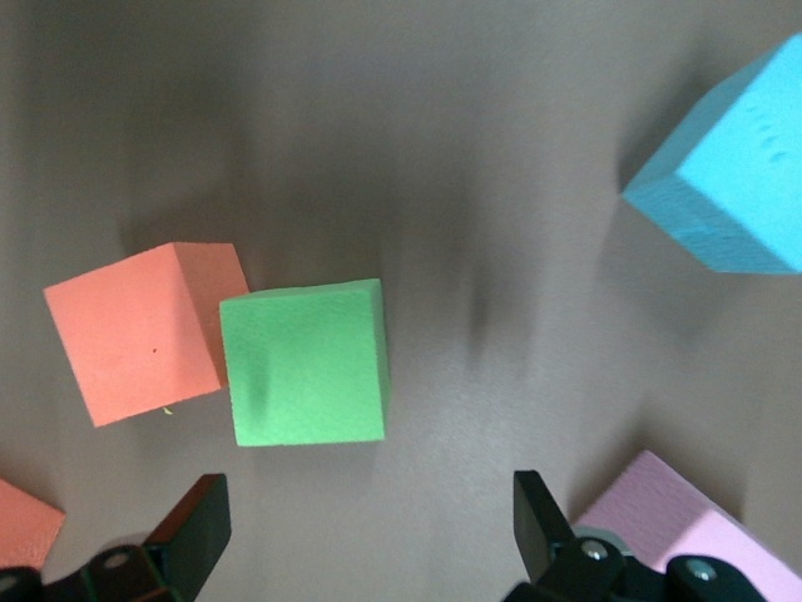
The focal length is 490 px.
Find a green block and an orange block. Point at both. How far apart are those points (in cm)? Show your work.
Green block: at (305, 348), depth ~ 18.6 cm
Orange block: at (138, 320), depth ~ 19.0 cm
Difference in the image plane ~ 6.8 cm
Depth difference = 19.0 - 18.6 = 0.4 cm
Distance = sqrt(difference in the image plane**2 + depth difference**2) = sqrt(6.8**2 + 0.4**2) = 6.8 cm
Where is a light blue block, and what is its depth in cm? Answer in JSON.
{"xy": [719, 187], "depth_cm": 17.2}
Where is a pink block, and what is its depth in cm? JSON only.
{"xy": [658, 513], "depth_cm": 20.3}
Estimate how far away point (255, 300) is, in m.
0.186
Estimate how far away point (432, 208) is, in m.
0.236
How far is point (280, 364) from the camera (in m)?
0.188
